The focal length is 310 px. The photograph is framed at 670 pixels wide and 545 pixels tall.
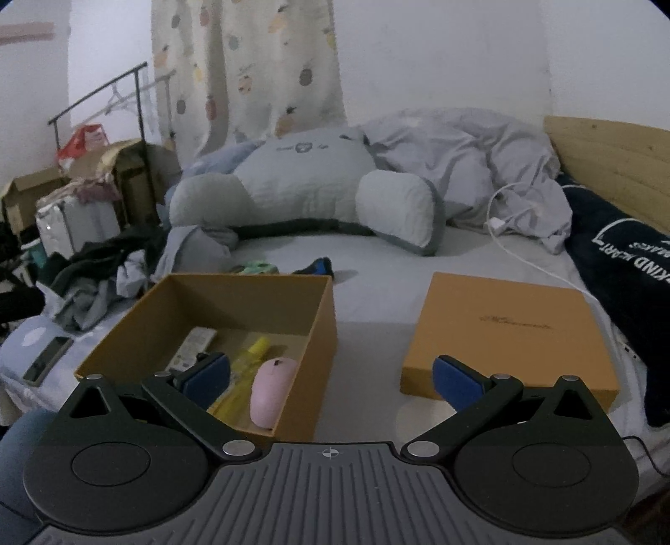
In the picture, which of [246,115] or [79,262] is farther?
[246,115]

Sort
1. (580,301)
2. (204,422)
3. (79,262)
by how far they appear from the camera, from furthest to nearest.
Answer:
(79,262) > (580,301) > (204,422)

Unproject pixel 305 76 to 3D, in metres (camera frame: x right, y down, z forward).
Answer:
(-0.126, -0.962, 1.256)

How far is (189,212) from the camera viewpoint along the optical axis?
71.6 centimetres

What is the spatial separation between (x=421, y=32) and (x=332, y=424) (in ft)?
5.053

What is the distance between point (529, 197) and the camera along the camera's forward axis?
821 mm

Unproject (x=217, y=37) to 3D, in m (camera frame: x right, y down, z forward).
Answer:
(-0.597, -1.257, 1.183)

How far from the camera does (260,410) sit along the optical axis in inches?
13.59

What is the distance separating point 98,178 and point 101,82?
960 millimetres

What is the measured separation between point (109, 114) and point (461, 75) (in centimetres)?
207.7

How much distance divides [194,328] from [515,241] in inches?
31.53

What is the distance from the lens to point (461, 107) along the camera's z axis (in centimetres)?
119.7

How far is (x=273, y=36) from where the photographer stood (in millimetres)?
1161

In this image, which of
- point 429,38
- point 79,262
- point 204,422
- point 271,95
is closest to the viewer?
point 204,422

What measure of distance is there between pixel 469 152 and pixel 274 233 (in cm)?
67.2

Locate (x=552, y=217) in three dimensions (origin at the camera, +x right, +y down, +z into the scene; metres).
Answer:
(0.623, -0.180, 0.720)

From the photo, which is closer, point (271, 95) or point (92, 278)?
point (92, 278)

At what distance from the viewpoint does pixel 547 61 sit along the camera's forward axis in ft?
3.141

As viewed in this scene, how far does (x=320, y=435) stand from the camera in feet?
1.080

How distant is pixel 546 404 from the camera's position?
65 mm

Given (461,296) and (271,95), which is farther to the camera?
(271,95)

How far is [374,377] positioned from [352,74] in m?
1.360

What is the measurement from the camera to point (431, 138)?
95.8cm
